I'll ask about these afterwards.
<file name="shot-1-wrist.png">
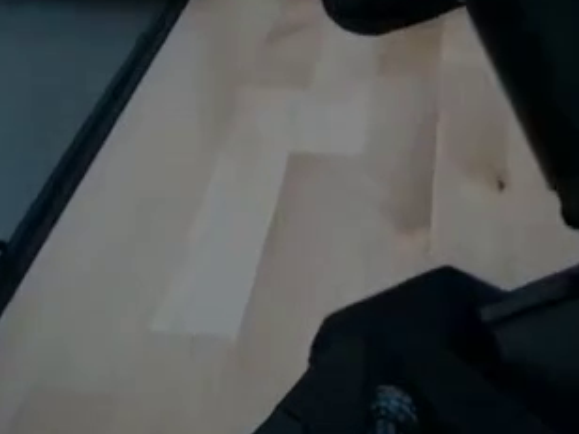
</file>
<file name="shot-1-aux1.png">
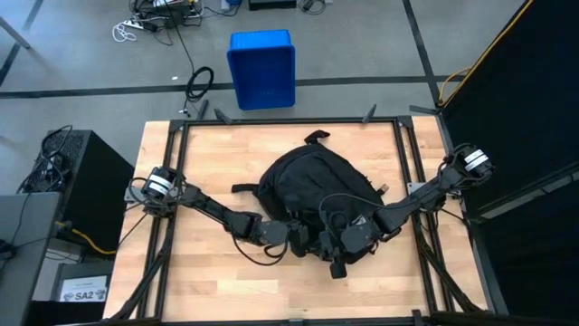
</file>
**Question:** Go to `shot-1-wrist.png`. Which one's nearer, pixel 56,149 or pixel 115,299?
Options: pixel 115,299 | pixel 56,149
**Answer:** pixel 115,299

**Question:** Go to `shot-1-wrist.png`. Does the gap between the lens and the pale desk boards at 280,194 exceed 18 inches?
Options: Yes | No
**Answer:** No

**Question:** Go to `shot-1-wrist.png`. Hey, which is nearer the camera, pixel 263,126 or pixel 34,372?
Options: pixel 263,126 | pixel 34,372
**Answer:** pixel 34,372

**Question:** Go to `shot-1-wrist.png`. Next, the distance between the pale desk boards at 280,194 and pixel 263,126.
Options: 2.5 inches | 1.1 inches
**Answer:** 2.5 inches

